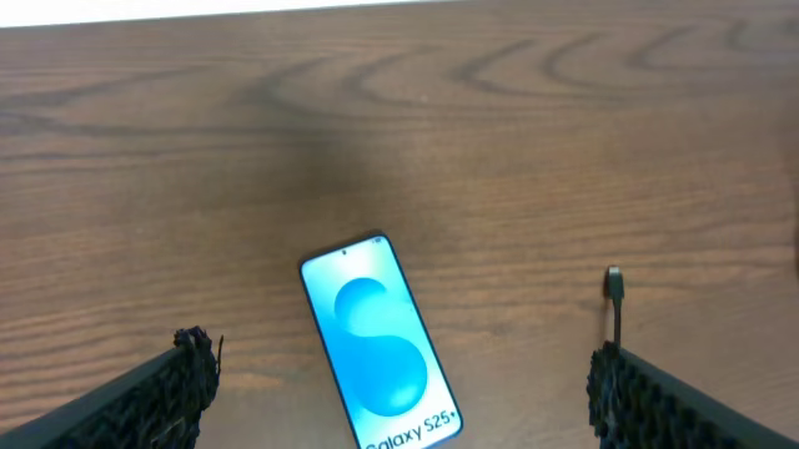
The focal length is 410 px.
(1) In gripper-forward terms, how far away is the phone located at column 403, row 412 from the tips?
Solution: Roughly 12.6 cm.
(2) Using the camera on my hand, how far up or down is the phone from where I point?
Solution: Looks like 17.1 cm down.
